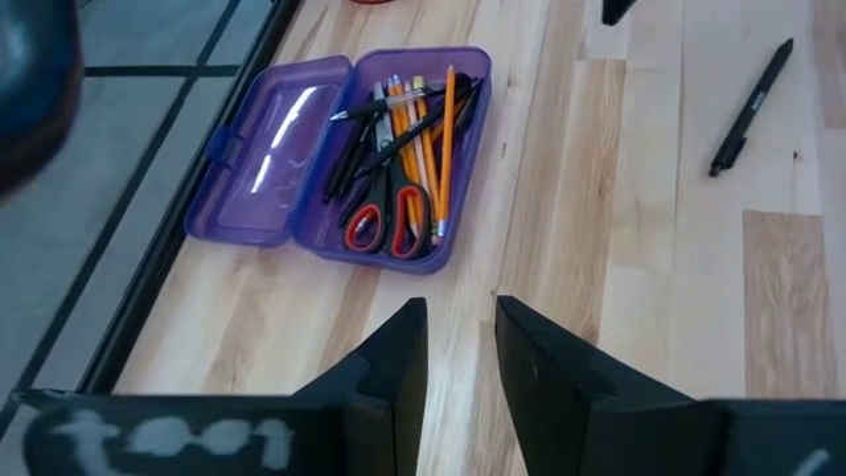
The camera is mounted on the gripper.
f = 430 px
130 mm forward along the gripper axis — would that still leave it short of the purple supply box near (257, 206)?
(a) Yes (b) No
a
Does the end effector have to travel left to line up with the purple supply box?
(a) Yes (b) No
a
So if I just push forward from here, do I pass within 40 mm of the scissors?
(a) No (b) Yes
a
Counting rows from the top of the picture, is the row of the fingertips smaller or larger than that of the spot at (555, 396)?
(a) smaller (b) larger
a
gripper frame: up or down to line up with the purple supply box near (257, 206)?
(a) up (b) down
b
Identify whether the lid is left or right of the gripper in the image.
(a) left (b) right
a
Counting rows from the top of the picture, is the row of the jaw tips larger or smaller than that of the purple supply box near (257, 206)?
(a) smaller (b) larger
b
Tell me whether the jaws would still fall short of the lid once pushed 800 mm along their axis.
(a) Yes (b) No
b
